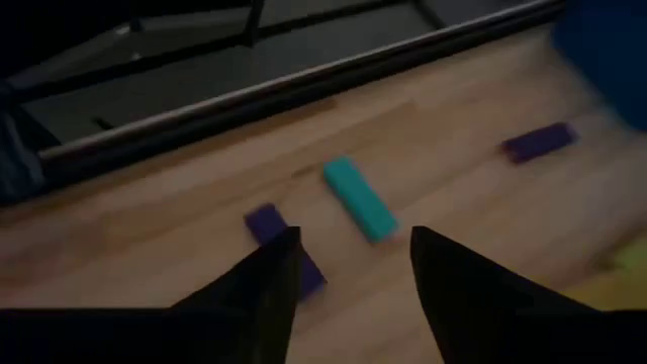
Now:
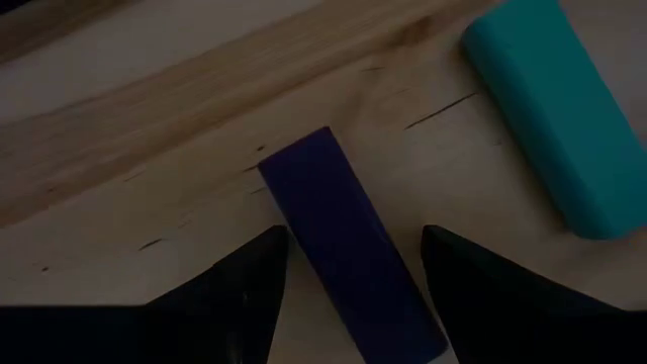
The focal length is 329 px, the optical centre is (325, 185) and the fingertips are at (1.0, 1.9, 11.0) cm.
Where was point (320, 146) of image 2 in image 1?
[271, 208]
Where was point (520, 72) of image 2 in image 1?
[341, 184]
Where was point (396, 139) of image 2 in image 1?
[301, 209]
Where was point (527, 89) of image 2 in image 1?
[344, 190]
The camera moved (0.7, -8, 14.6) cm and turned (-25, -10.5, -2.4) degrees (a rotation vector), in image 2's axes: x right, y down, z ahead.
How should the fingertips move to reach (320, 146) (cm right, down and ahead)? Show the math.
Match in image 1: (271, 208)
Lens distortion: small
With the camera's turn undone = (271, 208) rotated by (25, 10.5, 2.4) degrees = (333, 58)
Parallax in y = 58 - 146 = -88 px
Pixels from centre = 58 - 185 = -127 px
Depth = (focal length * move down - pixels from centre * move ahead) / parallax = (329 * (-8) - (-127) * 14.6) / (-88) = (-2632 - (-1854.2)) / (-88) = -777.8 / (-88) = 8.8 cm
Right of the camera = (x - centre x) * depth / focal length = (320 - 325) * 8.8 / 329 = -0.1 cm
Down from the camera = (y - centre y) * depth / focal length = (146 - 185) * 8.8 / 329 = -1.0 cm
From the fingertips = (right, down, depth) - fingertips = (-0.1, -1.0, 8.8) - (1.0, 1.9, 11.0) = (-1.1, -2.9, -2.2) cm
If I closed now, would that point be between the fingertips? no
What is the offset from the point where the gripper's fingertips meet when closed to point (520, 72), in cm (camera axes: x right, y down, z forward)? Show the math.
Match in image 1: (341, 184)
Lens distortion: small
With the camera's turn undone = (341, 184) rotated by (25, 10.5, 2.4) degrees = (412, 30)
Parallax in x = 412 - 520 = -108 px
Pixels from centre = 412 - 325 = 87 px
Depth = (focal length * move right - pixels from centre * move ahead) / parallax = (329 * 0.7 - 87 * 14.6) / (-108) = (230.3 - 1270.2) / (-108) = -1039.9 / (-108) = 9.6 cm
Right of the camera = (x - centre x) * depth / focal length = (520 - 325) * 9.6 / 329 = 5.7 cm
Down from the camera = (y - centre y) * depth / focal length = (72 - 185) * 9.6 / 329 = -3.3 cm
From the fingertips = (right, down, depth) - fingertips = (5.7, -3.3, 9.6) - (1.0, 1.9, 11.0) = (4.7, -5.2, -1.4) cm
If I closed now, would that point be between the fingertips? no
